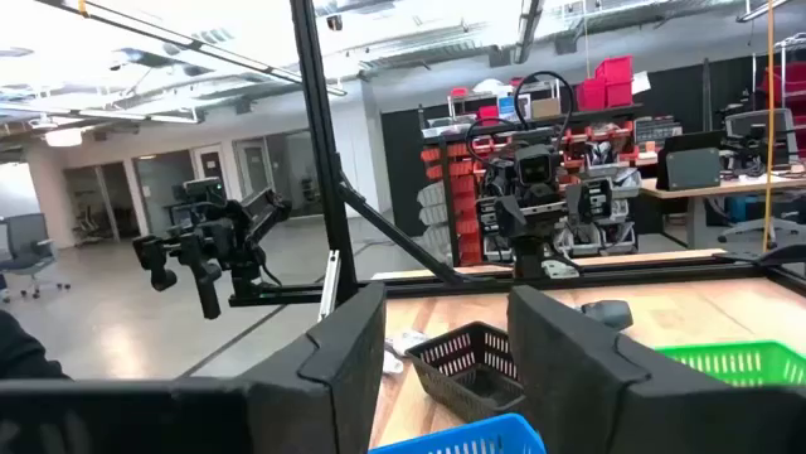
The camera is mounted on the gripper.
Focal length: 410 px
[INFO] fingertip-to-green tray near x=760, y=363 distance: 41.4 cm
